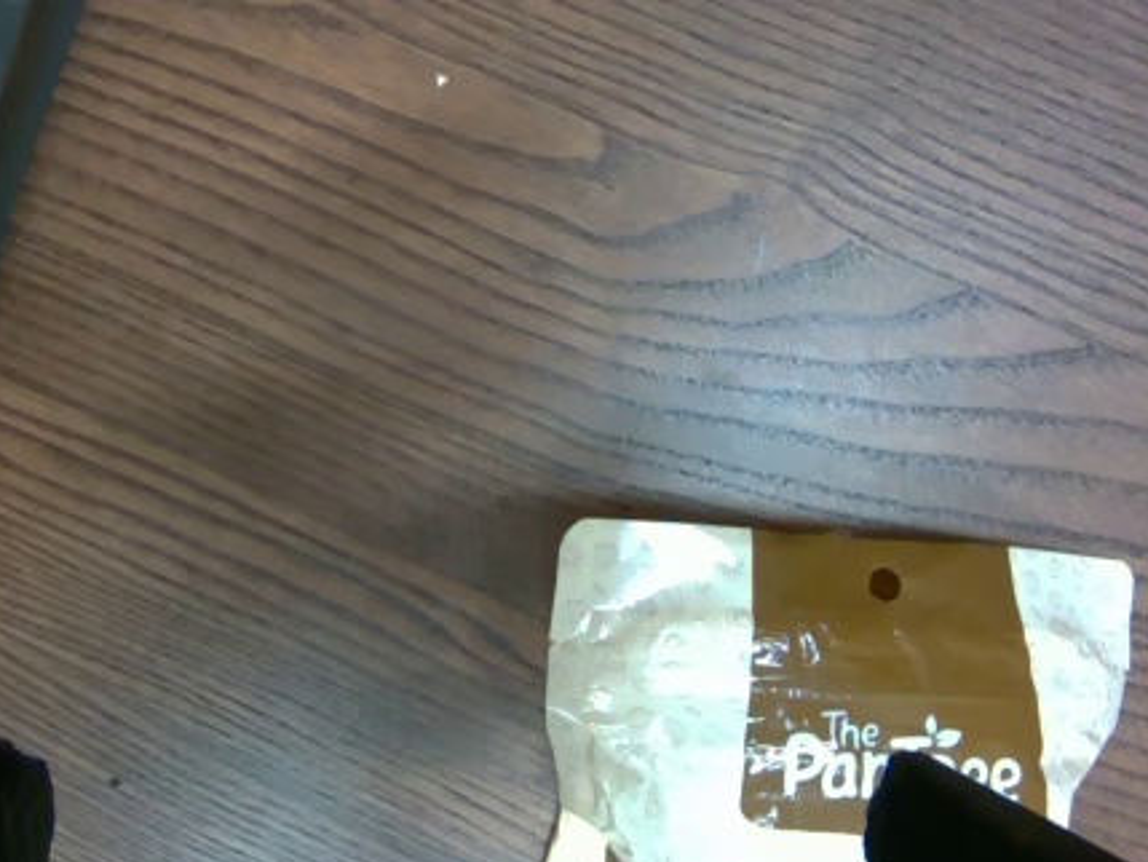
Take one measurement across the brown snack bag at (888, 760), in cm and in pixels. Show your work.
Physical span ≈ 12.6 cm
Edge pixels: (551, 738), (1085, 774)
Span in the image = √((1085 - 551)² + (774 - 738)²) = 535 px
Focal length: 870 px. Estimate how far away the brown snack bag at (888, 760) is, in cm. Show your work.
Distance from the camera = focal length · physical span / span in the image = 870 · 12.6 / 535 = 20.5 cm
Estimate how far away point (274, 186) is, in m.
0.229
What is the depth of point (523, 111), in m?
0.222
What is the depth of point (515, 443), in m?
0.232
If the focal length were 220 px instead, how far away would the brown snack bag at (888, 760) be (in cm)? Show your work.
Distance from the camera = focal length · physical span / span in the image = 220 · 12.6 / 535 = 5.2 cm
